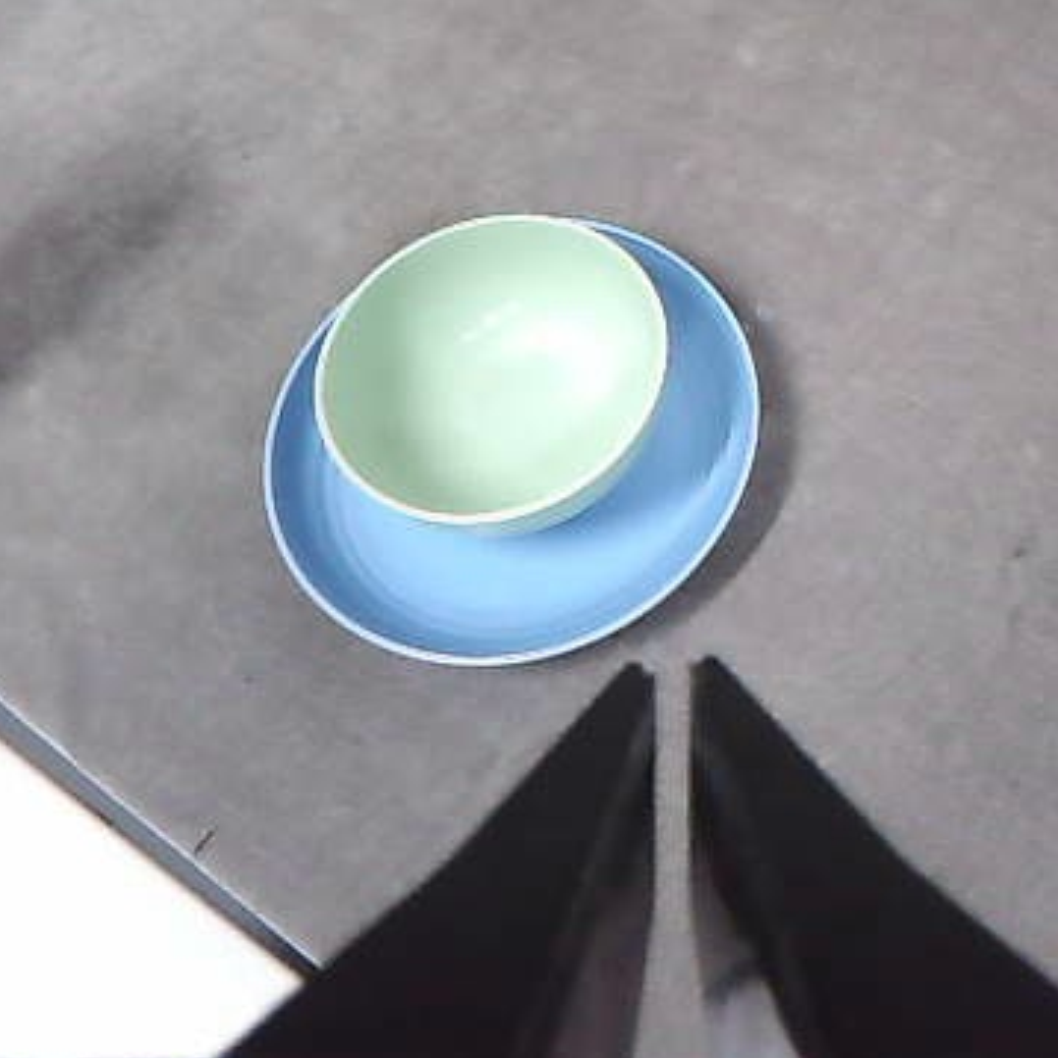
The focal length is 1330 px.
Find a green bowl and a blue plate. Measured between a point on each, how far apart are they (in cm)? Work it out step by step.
Green bowl: pixel (496, 363), depth ~ 54.2 cm
Blue plate: pixel (428, 590), depth ~ 50.8 cm
Offset in the image plane ~ 9.0 cm
Depth offset = 54.2 - 50.8 = 3.4 cm
Distance = sqrt(offset in the image plane**2 + depth offset**2) = sqrt(9.0**2 + 3.4**2) = 9.6 cm
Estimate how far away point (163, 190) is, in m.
0.64
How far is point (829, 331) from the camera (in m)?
0.55
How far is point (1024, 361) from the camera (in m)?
0.53
